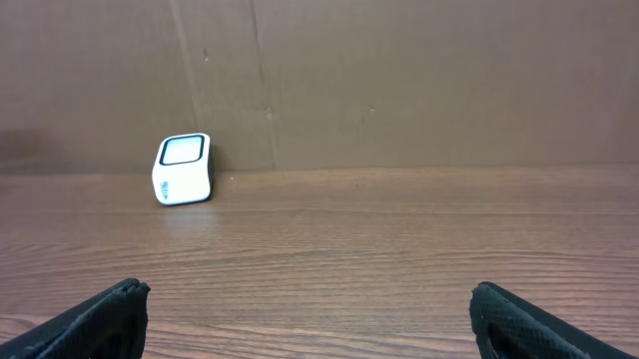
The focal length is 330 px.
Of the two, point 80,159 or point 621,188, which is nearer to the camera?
point 621,188

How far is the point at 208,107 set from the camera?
2.044 ft

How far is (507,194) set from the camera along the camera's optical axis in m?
0.506

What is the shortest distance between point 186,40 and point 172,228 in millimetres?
334

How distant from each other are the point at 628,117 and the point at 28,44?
3.570 ft

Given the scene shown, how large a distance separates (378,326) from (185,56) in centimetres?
54.7

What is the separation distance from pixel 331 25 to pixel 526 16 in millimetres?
301

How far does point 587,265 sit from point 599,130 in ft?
1.077

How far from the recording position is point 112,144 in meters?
0.687

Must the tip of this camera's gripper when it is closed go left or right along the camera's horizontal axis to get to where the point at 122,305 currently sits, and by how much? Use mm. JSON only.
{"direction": "left", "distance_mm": 48}

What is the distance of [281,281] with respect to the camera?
36.7cm

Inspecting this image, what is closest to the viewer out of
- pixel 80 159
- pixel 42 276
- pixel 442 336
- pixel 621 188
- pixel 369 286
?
pixel 442 336

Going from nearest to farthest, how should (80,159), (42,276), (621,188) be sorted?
(42,276) < (621,188) < (80,159)

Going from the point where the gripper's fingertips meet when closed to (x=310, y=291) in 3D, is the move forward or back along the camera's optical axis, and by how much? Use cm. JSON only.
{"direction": "forward", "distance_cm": 25.5}

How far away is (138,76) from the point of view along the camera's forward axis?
0.614m

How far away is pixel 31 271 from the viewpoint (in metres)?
0.416

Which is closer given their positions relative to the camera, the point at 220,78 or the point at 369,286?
the point at 369,286

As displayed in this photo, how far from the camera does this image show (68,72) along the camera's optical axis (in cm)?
62.9

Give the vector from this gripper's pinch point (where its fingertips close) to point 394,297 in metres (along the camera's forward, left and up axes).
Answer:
(0.239, -0.081, -0.089)

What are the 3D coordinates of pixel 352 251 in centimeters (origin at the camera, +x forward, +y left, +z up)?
(40.7, -4.6, -9.3)

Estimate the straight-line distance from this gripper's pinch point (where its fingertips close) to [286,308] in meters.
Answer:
0.257

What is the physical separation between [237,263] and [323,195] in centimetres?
19.8

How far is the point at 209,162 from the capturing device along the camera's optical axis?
0.573 m

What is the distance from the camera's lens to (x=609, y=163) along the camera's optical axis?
0.576m

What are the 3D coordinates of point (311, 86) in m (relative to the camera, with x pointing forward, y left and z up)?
(0.582, 0.010, 0.165)

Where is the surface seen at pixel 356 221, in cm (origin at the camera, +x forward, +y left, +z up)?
(46.8, -5.8, -6.3)

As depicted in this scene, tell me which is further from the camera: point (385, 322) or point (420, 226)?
point (420, 226)
